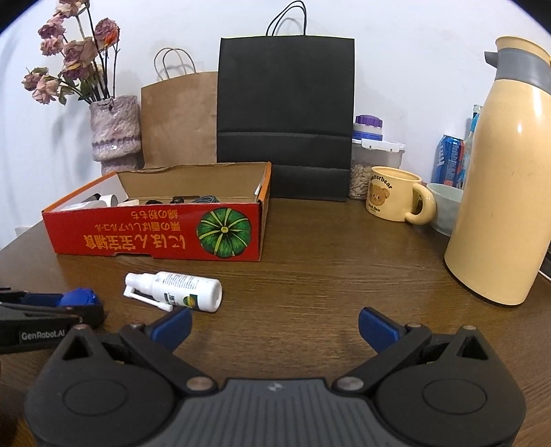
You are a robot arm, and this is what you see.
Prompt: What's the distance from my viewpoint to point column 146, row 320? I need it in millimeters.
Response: 199 millimeters

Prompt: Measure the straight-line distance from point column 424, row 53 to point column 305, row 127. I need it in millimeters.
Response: 384 millimeters

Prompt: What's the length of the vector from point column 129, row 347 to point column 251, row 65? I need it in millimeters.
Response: 482 millimeters

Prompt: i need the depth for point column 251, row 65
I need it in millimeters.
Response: 381 millimeters

